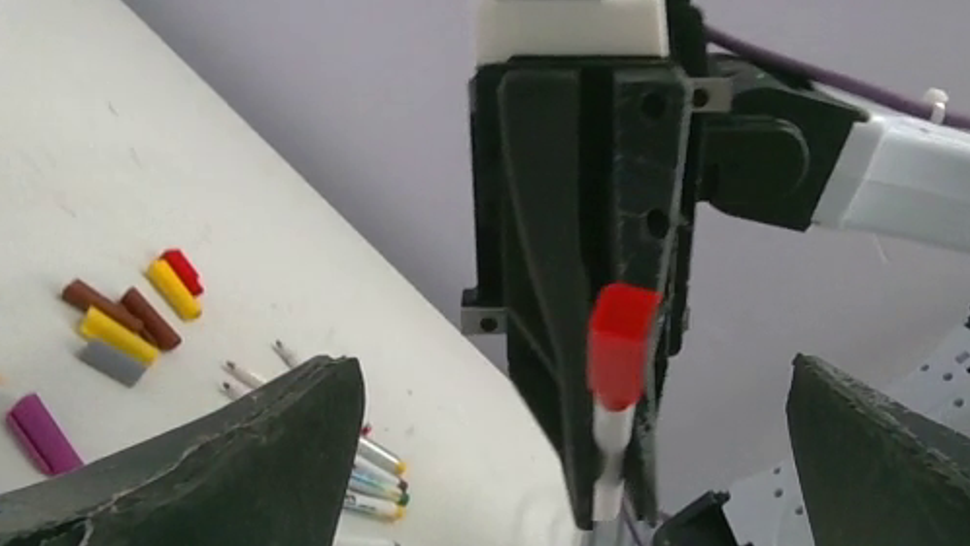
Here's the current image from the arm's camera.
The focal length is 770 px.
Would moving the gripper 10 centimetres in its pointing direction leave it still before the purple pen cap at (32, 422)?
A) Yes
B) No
B
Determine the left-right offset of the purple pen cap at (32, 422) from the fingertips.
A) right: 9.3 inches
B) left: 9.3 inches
B
